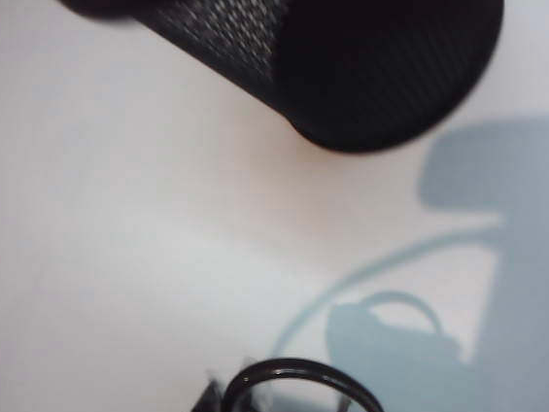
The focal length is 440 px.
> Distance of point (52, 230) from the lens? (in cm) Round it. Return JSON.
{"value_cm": 25}
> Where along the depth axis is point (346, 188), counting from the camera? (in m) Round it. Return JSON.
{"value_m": 0.16}
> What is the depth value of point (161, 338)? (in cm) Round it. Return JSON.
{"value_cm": 20}
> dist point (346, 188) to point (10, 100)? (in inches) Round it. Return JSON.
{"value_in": 10}
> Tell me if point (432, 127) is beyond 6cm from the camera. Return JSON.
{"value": true}
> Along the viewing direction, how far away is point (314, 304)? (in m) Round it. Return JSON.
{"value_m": 0.16}
